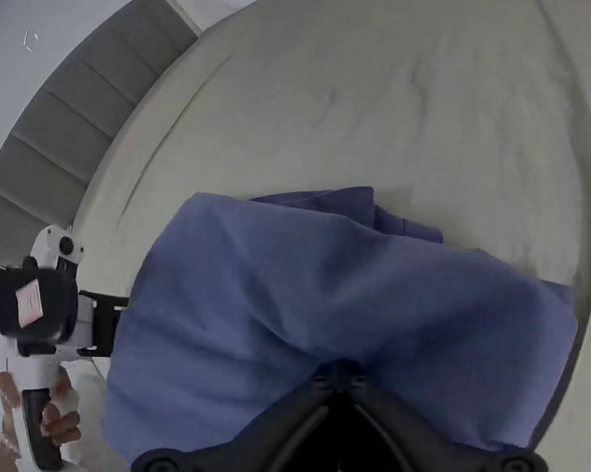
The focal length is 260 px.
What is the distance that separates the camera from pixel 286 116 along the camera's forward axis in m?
0.215

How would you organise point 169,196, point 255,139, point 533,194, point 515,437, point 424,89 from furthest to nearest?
point 169,196 > point 255,139 > point 424,89 > point 533,194 > point 515,437

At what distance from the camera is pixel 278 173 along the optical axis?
0.188m

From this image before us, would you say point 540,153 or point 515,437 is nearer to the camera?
point 515,437

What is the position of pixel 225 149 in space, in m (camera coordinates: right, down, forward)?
(-0.070, -0.084, 0.239)

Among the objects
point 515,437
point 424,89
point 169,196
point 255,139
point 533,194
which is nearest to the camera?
point 515,437

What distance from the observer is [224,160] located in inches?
9.14

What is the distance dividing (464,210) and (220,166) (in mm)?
202

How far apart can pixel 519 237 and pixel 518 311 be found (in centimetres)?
4.1

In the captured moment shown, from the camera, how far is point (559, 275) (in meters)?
0.076

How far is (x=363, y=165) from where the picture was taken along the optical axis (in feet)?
0.505

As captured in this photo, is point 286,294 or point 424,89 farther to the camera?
point 424,89

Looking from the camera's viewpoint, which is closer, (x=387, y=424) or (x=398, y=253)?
(x=387, y=424)

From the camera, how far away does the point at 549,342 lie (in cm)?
6.2

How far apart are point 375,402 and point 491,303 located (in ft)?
0.209

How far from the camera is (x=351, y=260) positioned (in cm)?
11.4

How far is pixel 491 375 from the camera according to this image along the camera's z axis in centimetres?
7.2

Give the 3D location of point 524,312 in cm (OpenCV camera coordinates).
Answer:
(9.3, 3.0, 7.3)

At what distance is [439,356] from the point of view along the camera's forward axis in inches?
3.44

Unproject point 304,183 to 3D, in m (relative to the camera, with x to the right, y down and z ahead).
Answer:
(0.005, -0.035, 0.171)

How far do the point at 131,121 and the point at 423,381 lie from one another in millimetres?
852

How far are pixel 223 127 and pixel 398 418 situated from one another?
0.291 meters

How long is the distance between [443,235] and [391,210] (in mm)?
31
